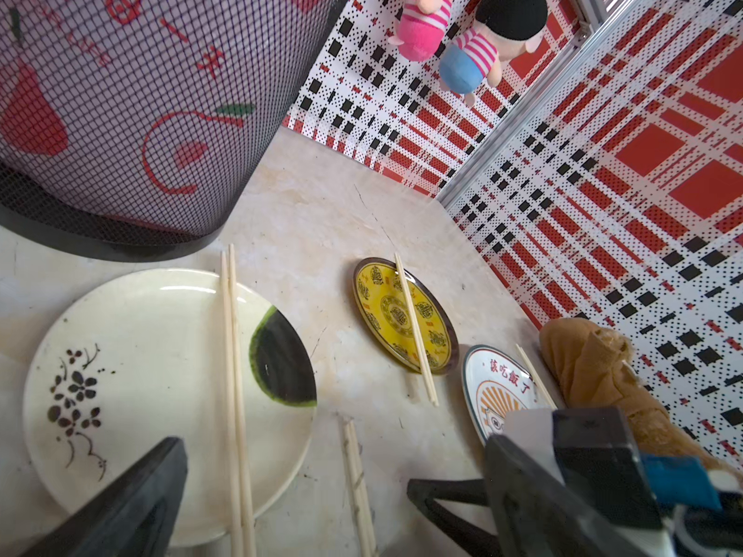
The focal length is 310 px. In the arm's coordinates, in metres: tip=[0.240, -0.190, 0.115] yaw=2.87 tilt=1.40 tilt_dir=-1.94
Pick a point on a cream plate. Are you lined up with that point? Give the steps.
Cream plate: at (125, 384)
Spot straight below the gripper: (226, 536)
Error right in the image: about -0.069 m
Error up in the image: about 0.054 m
Image right, in the arm's axes = (cos(yaw), sin(yaw)) = (cos(2.87), sin(2.87)) = (-0.963, 0.268)
Image up, in the arm's axes = (-sin(yaw), cos(yaw)) = (-0.268, -0.963)
Move = error right * image right + error up * image up = -0.069 * (-0.963, 0.268) + 0.054 * (-0.268, -0.963) = (0.052, -0.070) m
Goal = tip + move = (0.240, -0.190) + (0.052, -0.070) = (0.292, -0.260) m
Distance to move = sqrt(0.052^2 + (-0.070)^2) = 0.087 m
Lined up (within 0.02 m)? 0.087 >= 0.02, so no
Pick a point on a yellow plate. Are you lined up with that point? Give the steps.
Yellow plate: at (379, 296)
Spot straight below the gripper: (226, 536)
Error right in the image: about 0.123 m
Error up in the image: about 0.230 m
Image right, in the arm's axes = (cos(yaw), sin(yaw)) = (cos(2.87), sin(2.87)) = (-0.963, 0.268)
Image up, in the arm's axes = (-sin(yaw), cos(yaw)) = (-0.268, -0.963)
Move = error right * image right + error up * image up = 0.123 * (-0.963, 0.268) + 0.230 * (-0.268, -0.963) = (-0.180, -0.189) m
Goal = tip + move = (0.240, -0.190) + (-0.180, -0.189) = (0.060, -0.379) m
Distance to move = sqrt((-0.180)^2 + (-0.189)^2) = 0.261 m
Lined up (within 0.02 m)? 0.261 >= 0.02, so no
